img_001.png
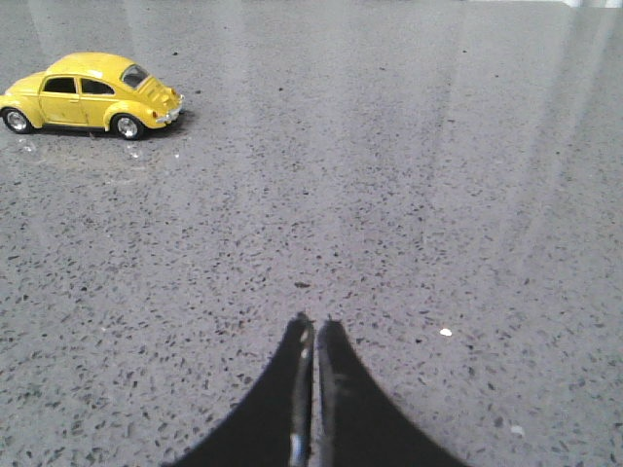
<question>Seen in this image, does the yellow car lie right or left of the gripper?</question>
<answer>left</answer>
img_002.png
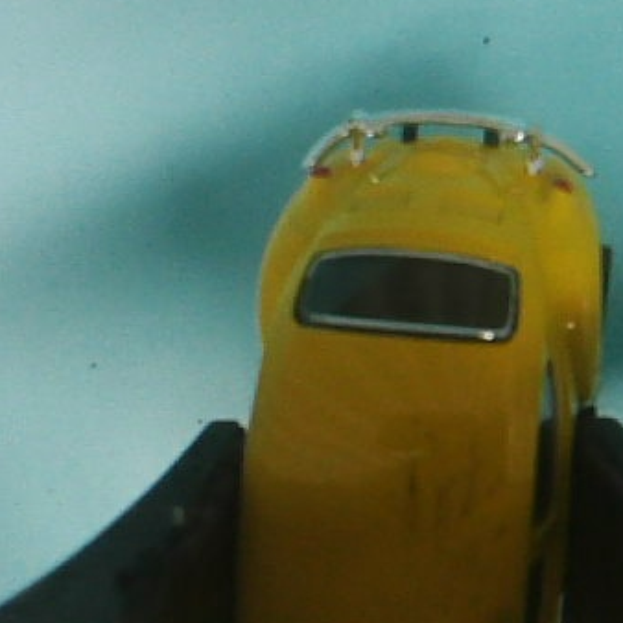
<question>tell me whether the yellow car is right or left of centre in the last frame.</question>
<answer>right</answer>
